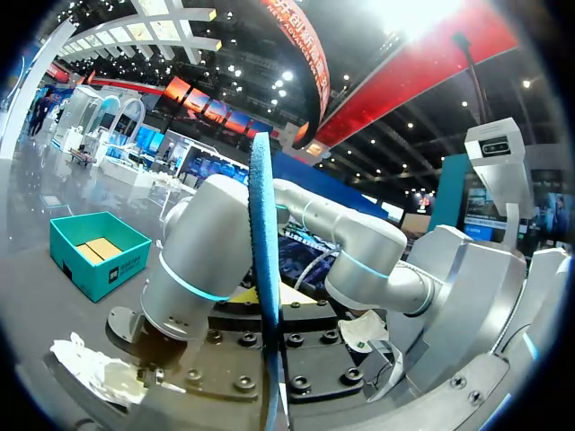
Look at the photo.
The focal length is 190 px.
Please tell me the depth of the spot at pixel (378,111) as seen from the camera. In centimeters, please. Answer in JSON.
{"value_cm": 414.7}
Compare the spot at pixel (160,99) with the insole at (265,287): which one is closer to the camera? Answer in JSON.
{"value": "insole at (265,287)"}
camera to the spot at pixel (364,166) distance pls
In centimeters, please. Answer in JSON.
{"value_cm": 757.5}
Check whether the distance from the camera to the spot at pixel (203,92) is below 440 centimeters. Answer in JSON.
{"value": false}
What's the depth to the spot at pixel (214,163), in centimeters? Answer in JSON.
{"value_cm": 652.6}
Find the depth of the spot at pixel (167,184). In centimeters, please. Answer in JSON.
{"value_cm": 533.5}
